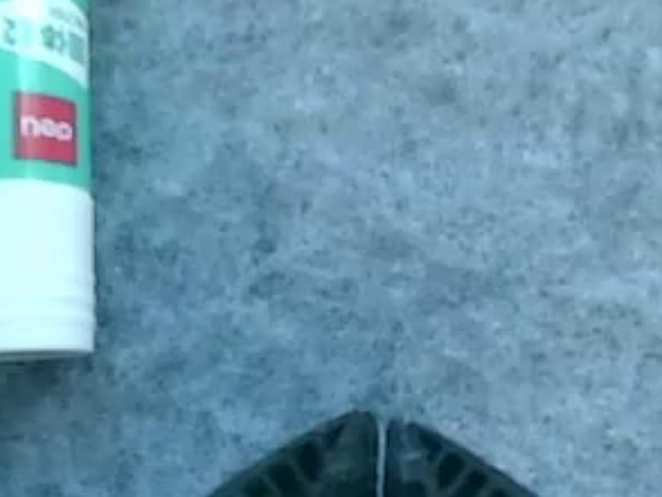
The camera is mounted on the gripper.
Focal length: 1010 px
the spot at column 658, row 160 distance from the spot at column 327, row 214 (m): 0.046
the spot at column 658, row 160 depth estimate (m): 0.135
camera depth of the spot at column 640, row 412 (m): 0.130
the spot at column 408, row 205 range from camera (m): 0.139
